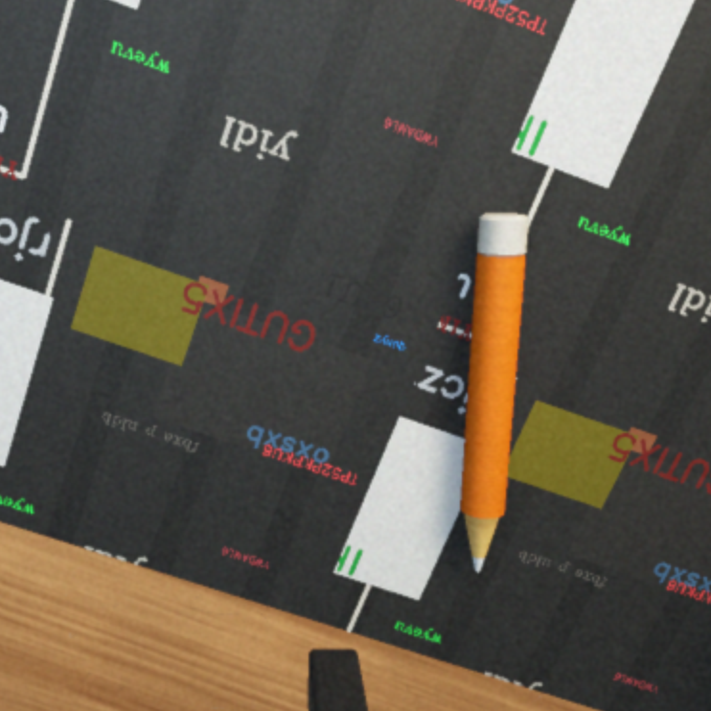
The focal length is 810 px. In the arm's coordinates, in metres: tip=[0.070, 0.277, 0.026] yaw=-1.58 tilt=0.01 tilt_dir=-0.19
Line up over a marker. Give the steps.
Marker: pixel (491, 374)
Where the gripper would land: (194, 460)
Error right in the picture ≈ 0.093 m
Error up in the picture ≈ 0.035 m
Picture right, in the arm's axes = (cos(yaw), sin(yaw)) = (cos(-1.58), sin(-1.58)) = (-0.009, -1.000)
Picture up, in the arm's axes = (-sin(yaw), cos(yaw)) = (1.000, -0.009)
Move = error right * picture right + error up * picture up = 0.093 * (-0.009, -1.000) + 0.035 * (1.000, -0.009) = (0.034, -0.093) m
Goal = tip + move = (0.070, 0.277) + (0.034, -0.093) = (0.104, 0.184) m
Distance to move = sqrt(0.034^2 + (-0.093)^2) = 0.099 m
Lined up before the move (within 0.02 m)? 0.099 >= 0.02, so no
